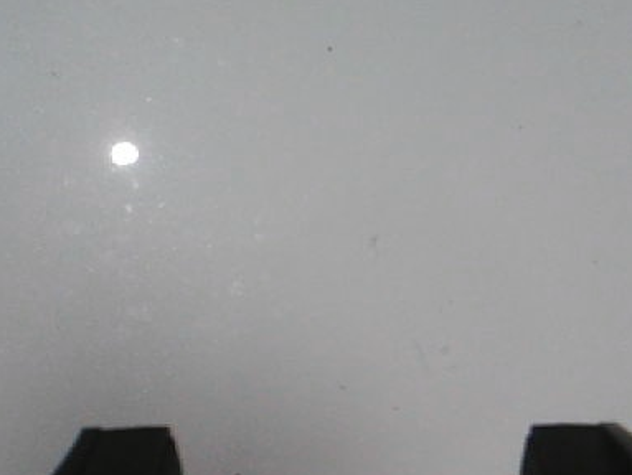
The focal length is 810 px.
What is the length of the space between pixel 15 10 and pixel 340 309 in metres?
0.231

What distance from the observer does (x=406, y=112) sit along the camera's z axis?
0.422 metres

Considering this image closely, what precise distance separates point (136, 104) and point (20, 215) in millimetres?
79

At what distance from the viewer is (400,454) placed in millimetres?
341

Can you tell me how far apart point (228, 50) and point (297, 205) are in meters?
0.098

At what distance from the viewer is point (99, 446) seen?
102 mm

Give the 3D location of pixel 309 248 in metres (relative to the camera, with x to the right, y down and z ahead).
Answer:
(-0.003, 0.005, 0.381)

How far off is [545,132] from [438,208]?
78 millimetres

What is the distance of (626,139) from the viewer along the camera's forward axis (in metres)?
0.429

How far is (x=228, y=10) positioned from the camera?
0.442 m

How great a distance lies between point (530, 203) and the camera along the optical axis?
405 mm

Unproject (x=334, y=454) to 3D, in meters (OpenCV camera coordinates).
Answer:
(0.008, 0.091, 0.339)

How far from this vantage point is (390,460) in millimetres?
340

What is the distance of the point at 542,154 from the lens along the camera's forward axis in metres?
0.420

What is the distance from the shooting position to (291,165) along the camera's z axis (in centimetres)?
40.1

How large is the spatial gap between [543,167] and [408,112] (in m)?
0.075

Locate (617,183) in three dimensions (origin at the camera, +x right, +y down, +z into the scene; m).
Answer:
(0.155, -0.027, 0.416)

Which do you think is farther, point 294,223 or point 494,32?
point 494,32

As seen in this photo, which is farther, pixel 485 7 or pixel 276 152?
pixel 485 7

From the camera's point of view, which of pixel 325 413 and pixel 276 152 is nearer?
pixel 325 413

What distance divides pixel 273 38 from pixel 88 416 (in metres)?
0.217

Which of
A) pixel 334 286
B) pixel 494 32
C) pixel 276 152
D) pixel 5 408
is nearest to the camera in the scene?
pixel 5 408

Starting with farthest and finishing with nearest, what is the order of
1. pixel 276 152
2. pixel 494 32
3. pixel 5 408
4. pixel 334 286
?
1. pixel 494 32
2. pixel 276 152
3. pixel 334 286
4. pixel 5 408
